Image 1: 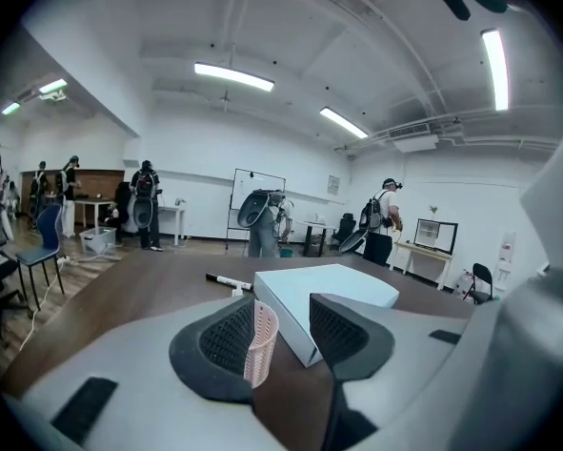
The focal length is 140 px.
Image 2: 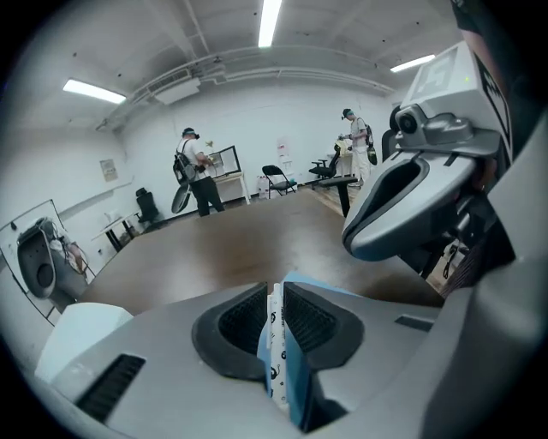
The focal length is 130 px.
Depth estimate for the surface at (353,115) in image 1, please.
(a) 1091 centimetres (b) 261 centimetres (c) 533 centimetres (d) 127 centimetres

b

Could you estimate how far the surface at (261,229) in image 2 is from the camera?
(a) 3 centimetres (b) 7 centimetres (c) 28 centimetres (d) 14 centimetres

c

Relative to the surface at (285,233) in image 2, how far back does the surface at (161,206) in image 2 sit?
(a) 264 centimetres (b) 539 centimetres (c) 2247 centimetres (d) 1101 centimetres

a

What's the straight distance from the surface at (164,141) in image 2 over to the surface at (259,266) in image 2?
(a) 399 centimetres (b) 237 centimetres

a

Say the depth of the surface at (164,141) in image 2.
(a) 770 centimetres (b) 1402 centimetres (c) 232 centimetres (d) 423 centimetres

c

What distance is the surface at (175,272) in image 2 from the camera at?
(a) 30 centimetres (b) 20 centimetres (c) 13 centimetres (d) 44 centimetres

b

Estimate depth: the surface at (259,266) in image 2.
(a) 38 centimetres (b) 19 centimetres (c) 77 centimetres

b

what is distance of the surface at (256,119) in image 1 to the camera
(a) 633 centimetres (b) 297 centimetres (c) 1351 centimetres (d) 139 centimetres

b

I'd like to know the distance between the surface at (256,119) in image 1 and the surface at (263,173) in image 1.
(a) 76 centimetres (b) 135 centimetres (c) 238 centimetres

b

